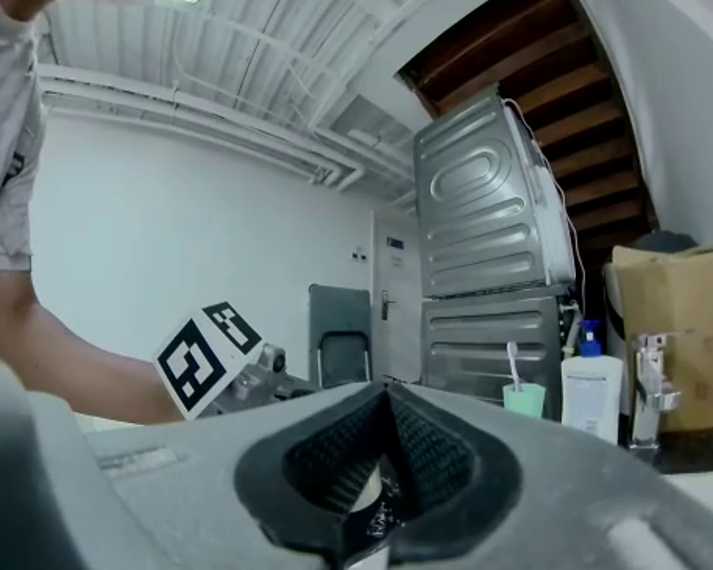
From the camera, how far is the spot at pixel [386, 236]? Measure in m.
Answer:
roughly 2.947 m
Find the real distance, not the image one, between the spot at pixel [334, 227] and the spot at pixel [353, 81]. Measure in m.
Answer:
roughly 1.447 m
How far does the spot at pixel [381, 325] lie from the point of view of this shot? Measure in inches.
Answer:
roughly 104.6 in
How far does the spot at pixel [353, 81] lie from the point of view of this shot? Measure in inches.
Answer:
roughly 52.2 in
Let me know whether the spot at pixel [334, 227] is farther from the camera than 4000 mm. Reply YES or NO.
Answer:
NO
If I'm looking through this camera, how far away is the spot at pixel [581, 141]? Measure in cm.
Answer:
roughly 106.3 cm
